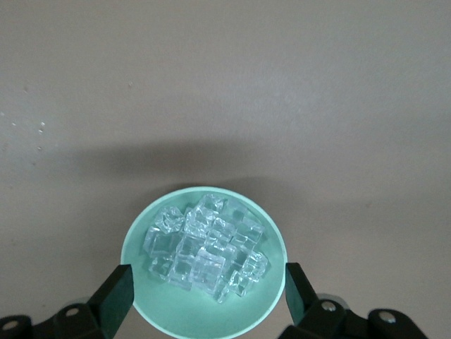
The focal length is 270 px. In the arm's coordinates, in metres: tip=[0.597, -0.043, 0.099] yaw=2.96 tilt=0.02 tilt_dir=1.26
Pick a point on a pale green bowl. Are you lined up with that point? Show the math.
Pale green bowl: at (182, 313)
Going straight down, the gripper lands at: (214, 227)
Offset right in the image: about -0.030 m
Offset up in the image: about -0.081 m
Image right, in the arm's axes = (cos(yaw), sin(yaw)) = (cos(2.96), sin(2.96)) = (-0.984, 0.181)
Image up, in the arm's axes = (-sin(yaw), cos(yaw)) = (-0.181, -0.984)
Move = offset right * image right + offset up * image up = -0.030 * (-0.984, 0.181) + (-0.081) * (-0.181, -0.984) = (0.044, 0.074) m
Target = tip + move = (0.597, -0.043) + (0.044, 0.074) = (0.641, 0.031) m
Length of the move = sqrt(0.044^2 + 0.074^2) = 0.086 m
Lined up (within 0.02 m)? 0.086 >= 0.02, so no
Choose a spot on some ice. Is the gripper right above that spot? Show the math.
Ice: at (170, 219)
Going straight down, the gripper lands at: (214, 227)
Offset right in the image: about -0.036 m
Offset up in the image: about 0.010 m
Image right, in the arm's axes = (cos(yaw), sin(yaw)) = (cos(2.96), sin(2.96)) = (-0.984, 0.181)
Image up, in the arm's axes = (-sin(yaw), cos(yaw)) = (-0.181, -0.984)
Move = offset right * image right + offset up * image up = -0.036 * (-0.984, 0.181) + 0.010 * (-0.181, -0.984) = (0.034, -0.016) m
Target = tip + move = (0.597, -0.043) + (0.034, -0.016) = (0.631, -0.059) m
Length of the move = sqrt(0.034^2 + (-0.016)^2) = 0.038 m
Lined up (within 0.02 m)? 0.038 >= 0.02, so no
